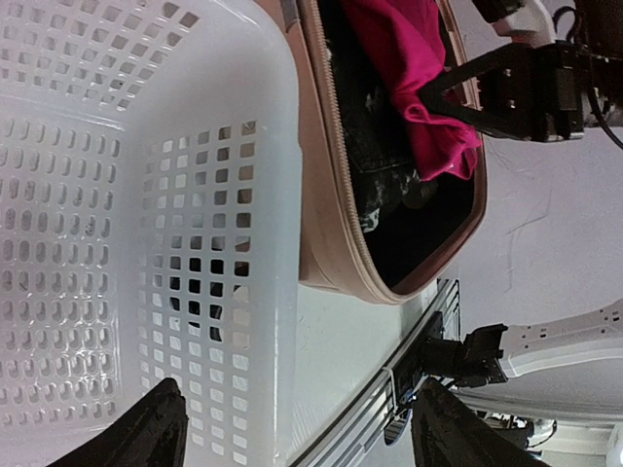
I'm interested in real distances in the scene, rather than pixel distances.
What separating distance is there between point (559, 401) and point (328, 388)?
0.60 meters

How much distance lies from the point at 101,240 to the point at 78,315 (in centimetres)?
4.7

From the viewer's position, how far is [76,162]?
15.9 centimetres

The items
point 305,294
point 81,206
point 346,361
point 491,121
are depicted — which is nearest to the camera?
point 81,206

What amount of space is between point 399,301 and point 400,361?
0.30 meters

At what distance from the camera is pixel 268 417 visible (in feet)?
0.44

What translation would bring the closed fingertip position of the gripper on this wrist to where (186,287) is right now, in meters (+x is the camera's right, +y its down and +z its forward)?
(-0.061, -0.021, 0.073)

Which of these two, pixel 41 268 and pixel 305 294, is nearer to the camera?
pixel 41 268

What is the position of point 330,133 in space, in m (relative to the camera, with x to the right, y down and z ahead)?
(0.013, -0.044, 0.150)

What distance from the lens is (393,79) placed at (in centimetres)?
19.6

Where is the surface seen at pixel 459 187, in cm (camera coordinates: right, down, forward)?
(22.8, -6.0, 44.7)

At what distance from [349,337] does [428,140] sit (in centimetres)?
24.1

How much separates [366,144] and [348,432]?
0.33 m

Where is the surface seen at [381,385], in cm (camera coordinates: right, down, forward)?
(10.4, 21.1, 40.5)

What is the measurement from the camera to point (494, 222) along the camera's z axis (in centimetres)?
54.2

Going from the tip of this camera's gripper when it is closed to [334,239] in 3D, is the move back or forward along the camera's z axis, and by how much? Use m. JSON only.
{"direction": "forward", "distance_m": 0.075}

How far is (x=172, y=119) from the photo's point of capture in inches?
6.84

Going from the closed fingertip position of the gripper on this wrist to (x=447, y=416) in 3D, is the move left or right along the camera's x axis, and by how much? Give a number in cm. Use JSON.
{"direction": "right", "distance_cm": 3.8}

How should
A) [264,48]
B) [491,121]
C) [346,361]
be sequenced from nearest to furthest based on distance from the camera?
[264,48] < [491,121] < [346,361]

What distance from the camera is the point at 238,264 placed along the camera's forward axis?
0.15 m

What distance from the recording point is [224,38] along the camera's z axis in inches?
5.36

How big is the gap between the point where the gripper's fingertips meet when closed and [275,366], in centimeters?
4.4

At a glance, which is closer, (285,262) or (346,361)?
(285,262)

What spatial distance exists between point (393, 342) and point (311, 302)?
0.688 feet

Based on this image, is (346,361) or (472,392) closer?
(346,361)

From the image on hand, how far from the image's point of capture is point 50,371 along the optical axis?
139mm

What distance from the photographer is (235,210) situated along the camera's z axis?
150 millimetres
